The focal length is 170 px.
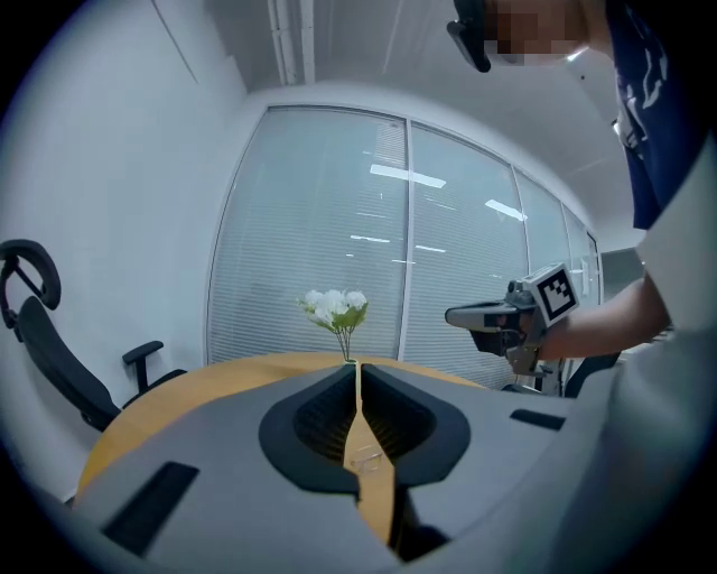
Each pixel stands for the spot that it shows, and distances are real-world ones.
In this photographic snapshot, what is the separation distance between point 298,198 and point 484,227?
1.23m

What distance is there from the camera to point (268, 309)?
0.82 metres

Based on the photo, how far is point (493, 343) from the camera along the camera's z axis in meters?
0.23

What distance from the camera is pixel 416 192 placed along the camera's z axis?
939mm

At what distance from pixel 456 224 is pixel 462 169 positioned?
1.640 ft

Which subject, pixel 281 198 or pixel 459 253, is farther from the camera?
pixel 459 253

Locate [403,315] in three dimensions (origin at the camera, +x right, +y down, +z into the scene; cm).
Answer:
(25.0, 16.6, 88.5)

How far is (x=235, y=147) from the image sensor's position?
2.629 feet

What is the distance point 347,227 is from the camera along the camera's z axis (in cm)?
88.4

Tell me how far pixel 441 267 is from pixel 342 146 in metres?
0.98

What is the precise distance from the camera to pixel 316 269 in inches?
33.69

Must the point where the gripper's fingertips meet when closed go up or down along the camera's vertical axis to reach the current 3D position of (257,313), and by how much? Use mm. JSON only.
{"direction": "down", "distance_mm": 97}

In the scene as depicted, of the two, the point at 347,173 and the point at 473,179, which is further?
the point at 473,179

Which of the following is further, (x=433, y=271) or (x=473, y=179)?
(x=473, y=179)

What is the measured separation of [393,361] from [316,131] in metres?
1.47

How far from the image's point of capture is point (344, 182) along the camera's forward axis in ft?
2.93

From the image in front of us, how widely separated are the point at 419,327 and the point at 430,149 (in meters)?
1.24

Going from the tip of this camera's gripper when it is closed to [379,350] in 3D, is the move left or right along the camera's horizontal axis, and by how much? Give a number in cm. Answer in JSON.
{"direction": "right", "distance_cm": 10.9}

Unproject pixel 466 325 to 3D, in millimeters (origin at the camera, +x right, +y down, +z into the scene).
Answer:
(162, 61, 222)

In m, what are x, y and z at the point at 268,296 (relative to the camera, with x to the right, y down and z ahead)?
(-0.464, 0.061, 0.821)

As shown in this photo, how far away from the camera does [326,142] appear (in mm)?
894

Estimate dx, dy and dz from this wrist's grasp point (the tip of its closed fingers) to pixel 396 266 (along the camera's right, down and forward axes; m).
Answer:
(0.202, -0.154, 0.793)

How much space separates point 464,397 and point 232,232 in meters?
1.12

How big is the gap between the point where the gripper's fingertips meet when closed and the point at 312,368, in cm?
57.8

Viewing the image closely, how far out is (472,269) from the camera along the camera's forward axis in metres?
0.96
